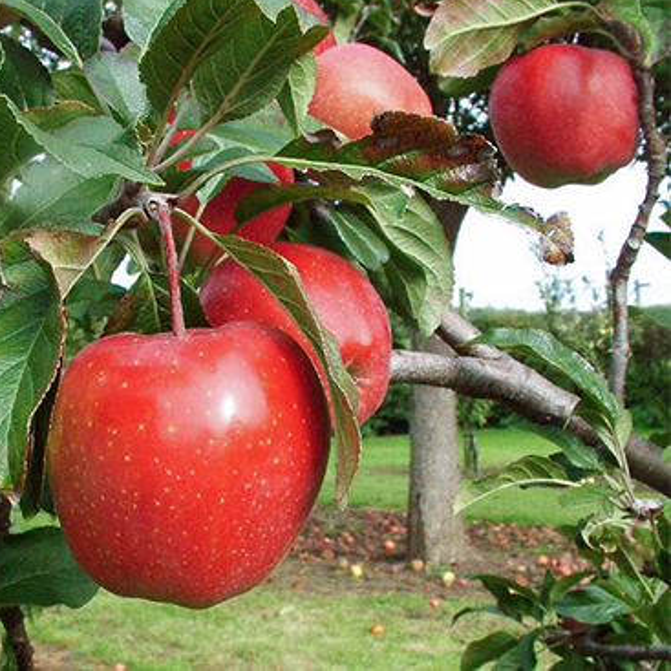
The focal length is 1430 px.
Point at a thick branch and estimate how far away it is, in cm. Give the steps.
Location: (637, 231)
Endpoints: (615, 392), (651, 74)
Size in pixels = √((651 - 615)² + (392 - 74)²) = 320 px
Physical size ≈ 14.4 cm
Distance = focal length · physical size / size in pixels = 1430 · 14.4 / 320 = 64.3 cm
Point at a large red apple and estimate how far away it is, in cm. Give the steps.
Location: (187, 457)
Endpoints: (85, 567), (293, 340)
Size in pixels = √((293 - 85)² + (567 - 340)²) = 308 px
Physical size ≈ 9.2 cm
Distance = focal length · physical size / size in pixels = 1430 · 9.2 / 308 = 42.7 cm
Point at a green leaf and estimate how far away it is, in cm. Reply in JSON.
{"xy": [0, 370], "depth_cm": 41.0}
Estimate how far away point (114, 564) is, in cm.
43.2
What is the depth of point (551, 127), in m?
0.707
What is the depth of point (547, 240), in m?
0.438
